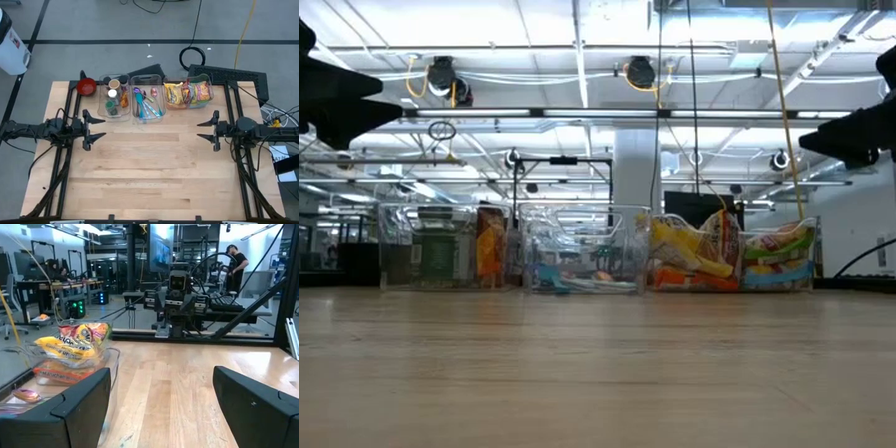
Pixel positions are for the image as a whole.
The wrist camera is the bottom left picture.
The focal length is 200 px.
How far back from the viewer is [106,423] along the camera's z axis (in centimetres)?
34.7

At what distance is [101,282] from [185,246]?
7.362ft

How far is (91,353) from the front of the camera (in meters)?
0.448

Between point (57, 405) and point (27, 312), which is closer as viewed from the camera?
point (57, 405)

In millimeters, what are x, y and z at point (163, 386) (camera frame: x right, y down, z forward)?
(32, 117, 465)

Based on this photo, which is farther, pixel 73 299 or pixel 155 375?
pixel 73 299

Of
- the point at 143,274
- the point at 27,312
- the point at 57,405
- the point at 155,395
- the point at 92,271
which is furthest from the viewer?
the point at 92,271

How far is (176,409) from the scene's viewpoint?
1.274ft

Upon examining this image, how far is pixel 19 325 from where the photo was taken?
3.889 meters

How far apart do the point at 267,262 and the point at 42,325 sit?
4.883 m

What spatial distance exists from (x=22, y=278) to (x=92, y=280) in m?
1.675

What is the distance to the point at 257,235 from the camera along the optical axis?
448.8 cm

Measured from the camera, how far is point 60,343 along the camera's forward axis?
43.7cm

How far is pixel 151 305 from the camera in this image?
0.607 m

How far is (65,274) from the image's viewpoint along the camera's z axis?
468.0 centimetres

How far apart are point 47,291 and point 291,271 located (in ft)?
14.887

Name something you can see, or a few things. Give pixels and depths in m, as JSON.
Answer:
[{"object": "yellow bag", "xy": [73, 343], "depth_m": 0.453}]

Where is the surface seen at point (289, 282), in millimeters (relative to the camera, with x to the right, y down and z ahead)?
(449, -172, 658)
